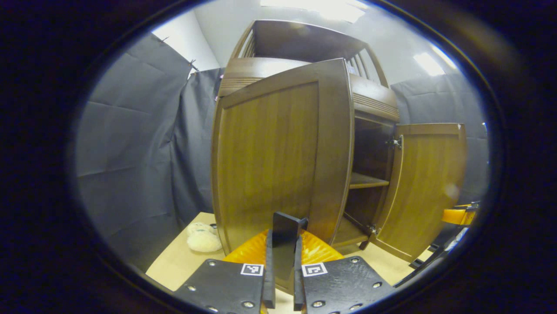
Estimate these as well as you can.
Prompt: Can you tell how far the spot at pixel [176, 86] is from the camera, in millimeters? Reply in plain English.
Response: From where the picture was taken, the spot at pixel [176, 86] is about 718 millimeters away.

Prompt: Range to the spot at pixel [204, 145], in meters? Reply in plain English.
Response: The spot at pixel [204, 145] has a depth from the camera of 0.753 meters.

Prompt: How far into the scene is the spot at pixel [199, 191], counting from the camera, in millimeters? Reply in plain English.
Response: The spot at pixel [199, 191] lies at roughly 743 millimeters from the camera.

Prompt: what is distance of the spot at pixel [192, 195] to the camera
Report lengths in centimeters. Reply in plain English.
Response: From the viewpoint of this photo, the spot at pixel [192, 195] is 73.5 centimeters away.

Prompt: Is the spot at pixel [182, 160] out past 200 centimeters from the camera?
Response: no

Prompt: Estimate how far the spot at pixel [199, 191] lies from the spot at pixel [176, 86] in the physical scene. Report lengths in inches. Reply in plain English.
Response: The straight-line distance between the spot at pixel [176, 86] and the spot at pixel [199, 191] is 36.0 inches.

